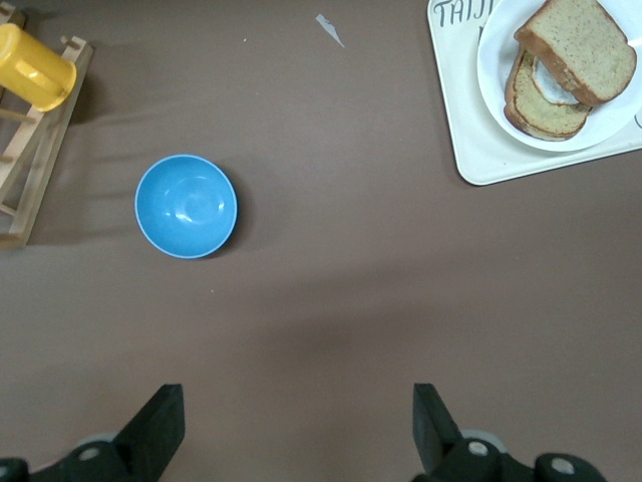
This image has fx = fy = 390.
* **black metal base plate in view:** N
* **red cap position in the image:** not in frame
* **fried egg pixel:** (549, 84)
